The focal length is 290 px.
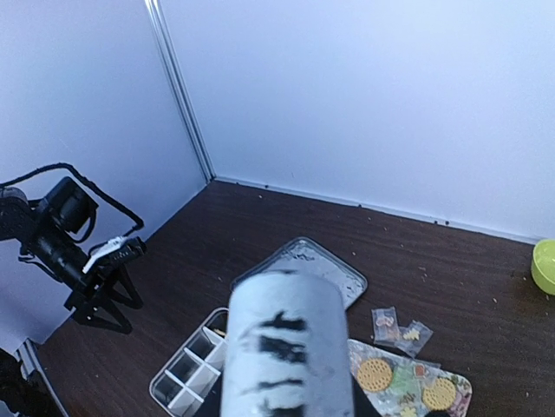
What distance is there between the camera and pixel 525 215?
0.451m

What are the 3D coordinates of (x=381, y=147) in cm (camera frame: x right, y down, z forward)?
(20.1, -11.9, 56.6)

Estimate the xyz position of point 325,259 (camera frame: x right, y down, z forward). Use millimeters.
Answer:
(83, 100, 549)

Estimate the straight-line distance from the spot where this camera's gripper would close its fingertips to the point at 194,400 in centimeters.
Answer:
34.7

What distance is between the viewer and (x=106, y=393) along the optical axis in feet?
1.236

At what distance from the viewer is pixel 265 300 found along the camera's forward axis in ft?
0.263

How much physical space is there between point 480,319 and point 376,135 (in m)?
0.391

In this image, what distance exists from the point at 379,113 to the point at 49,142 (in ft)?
2.282

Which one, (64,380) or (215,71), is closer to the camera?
(64,380)

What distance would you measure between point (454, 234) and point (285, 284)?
1.853ft

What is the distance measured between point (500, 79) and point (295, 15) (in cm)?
39.2

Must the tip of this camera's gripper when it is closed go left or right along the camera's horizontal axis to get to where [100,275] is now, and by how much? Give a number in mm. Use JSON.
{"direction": "left", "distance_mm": 254}

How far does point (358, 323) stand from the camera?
0.430 meters

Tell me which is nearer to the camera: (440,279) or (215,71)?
(440,279)

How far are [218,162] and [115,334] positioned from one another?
1.855 ft

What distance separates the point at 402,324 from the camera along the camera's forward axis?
1.335 ft

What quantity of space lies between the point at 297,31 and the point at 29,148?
60.6 centimetres

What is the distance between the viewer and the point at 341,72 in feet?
1.693

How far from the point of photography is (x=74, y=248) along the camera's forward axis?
348 mm

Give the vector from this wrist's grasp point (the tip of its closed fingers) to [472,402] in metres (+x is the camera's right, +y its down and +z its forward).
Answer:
(0.256, 0.211, 0.186)

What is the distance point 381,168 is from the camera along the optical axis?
0.595 m

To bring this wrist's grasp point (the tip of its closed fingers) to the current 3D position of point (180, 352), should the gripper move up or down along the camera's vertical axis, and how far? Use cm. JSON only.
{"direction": "down", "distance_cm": 16.2}

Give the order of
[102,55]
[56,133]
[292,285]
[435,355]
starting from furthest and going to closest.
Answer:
[102,55], [56,133], [435,355], [292,285]

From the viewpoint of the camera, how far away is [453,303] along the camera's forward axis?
16.17 inches

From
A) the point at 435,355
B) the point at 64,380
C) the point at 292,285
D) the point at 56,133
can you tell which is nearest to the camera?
the point at 292,285

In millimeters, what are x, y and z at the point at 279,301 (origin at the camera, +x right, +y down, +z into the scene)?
(-1, 26, 80)

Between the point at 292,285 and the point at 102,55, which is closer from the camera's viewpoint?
the point at 292,285
